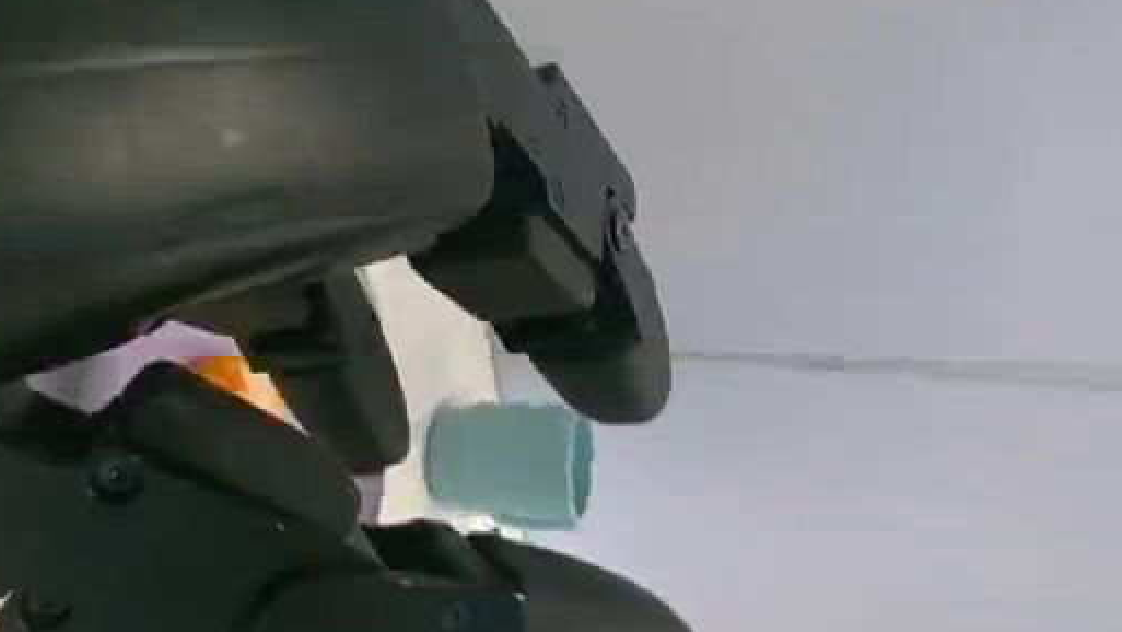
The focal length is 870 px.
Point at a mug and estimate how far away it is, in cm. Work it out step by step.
Position in the image: (508, 462)
Endpoints: (425, 465), (593, 465)
Span in pixels = 593 - 425 = 168 px
True span ≈ 11.0 cm
Distance from the camera = focal length · true span / span in pixels = 870 · 11.0 / 168 = 57.0 cm
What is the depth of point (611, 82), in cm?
49.9
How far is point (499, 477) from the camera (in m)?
0.534
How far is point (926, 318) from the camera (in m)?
0.524
